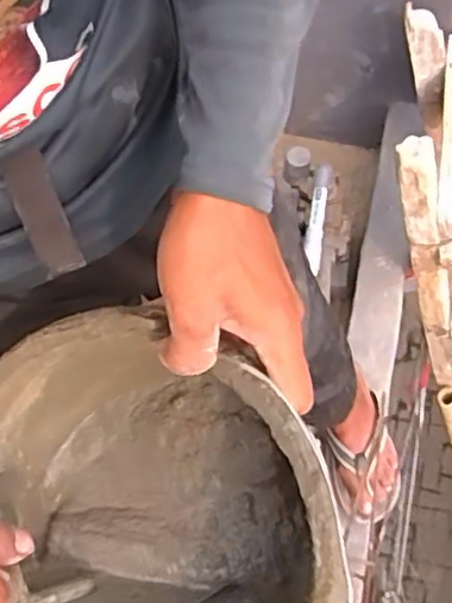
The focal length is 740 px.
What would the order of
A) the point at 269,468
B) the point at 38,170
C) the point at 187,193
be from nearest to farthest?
the point at 187,193 → the point at 38,170 → the point at 269,468

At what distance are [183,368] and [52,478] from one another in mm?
193

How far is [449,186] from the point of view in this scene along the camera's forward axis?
117.4 cm

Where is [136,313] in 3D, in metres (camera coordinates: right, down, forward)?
(-0.050, 0.006, 0.428)

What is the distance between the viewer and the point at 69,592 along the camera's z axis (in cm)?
47.6

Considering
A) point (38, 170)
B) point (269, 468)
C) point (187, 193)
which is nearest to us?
point (187, 193)

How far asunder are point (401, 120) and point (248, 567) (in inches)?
47.28

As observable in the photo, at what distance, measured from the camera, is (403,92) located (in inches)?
57.70

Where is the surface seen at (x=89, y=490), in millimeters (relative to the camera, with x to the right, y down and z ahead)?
(-92, 130, 526)

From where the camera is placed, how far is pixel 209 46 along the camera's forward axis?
36.9 cm

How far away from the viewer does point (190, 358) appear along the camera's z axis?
383 mm

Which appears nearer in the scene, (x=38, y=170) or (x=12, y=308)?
(x=38, y=170)

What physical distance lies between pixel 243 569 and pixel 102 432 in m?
0.135

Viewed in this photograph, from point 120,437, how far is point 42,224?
0.166 m

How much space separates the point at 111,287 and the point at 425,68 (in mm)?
912

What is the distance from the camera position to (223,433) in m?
0.513

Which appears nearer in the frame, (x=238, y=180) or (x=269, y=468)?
(x=238, y=180)

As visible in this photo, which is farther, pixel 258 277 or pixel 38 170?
pixel 38 170

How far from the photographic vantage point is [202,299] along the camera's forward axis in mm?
360

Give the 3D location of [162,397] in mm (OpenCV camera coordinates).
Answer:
(-43, 67, 531)

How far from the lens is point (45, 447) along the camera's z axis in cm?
52.9

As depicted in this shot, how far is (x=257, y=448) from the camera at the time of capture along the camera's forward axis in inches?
19.77
